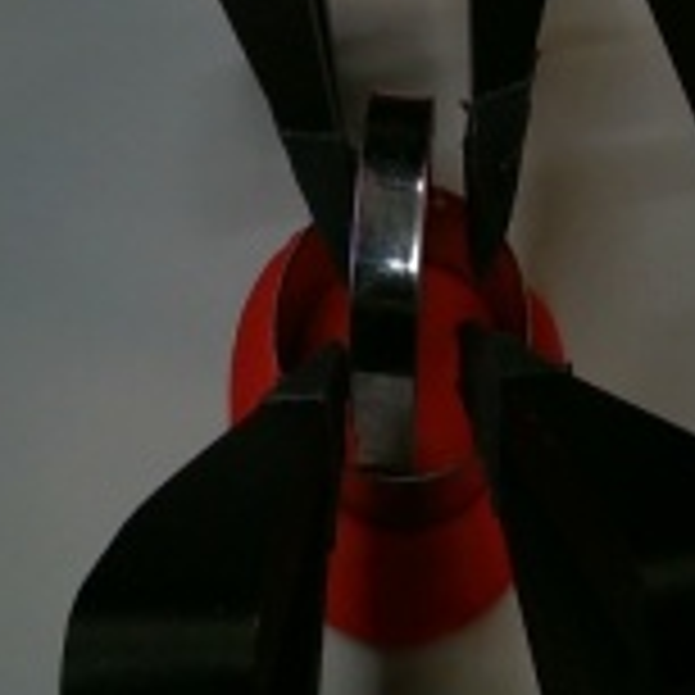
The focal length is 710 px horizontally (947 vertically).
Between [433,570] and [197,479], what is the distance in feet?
0.228

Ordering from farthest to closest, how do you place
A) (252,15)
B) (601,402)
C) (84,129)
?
(84,129)
(252,15)
(601,402)

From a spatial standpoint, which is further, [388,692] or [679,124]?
[679,124]

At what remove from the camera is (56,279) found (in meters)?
0.187

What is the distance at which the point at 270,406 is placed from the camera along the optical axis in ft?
0.394

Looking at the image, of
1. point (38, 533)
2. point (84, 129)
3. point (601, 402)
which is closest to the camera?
point (601, 402)

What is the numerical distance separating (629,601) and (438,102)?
0.455 feet

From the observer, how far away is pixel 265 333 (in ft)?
0.540

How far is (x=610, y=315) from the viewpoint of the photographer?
0.172 meters

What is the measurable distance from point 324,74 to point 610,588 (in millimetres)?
95

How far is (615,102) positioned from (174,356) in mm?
129

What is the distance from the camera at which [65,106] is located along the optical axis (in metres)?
0.204

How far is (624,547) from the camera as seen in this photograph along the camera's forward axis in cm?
7.6

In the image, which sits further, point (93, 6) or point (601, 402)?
point (93, 6)

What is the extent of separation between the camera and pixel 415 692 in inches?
5.94

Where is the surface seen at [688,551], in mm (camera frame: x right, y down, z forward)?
(36, 16, 74)

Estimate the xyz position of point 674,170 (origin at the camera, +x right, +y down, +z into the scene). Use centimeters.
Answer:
(8.8, -3.5, 18.2)

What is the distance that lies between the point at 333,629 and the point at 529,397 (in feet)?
0.217

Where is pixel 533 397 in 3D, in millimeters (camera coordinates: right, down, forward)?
(30, 6, 113)

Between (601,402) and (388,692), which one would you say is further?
(388,692)

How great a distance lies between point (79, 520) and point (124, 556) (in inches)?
3.69

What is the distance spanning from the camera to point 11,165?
0.199 metres

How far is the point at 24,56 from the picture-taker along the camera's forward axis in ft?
0.692
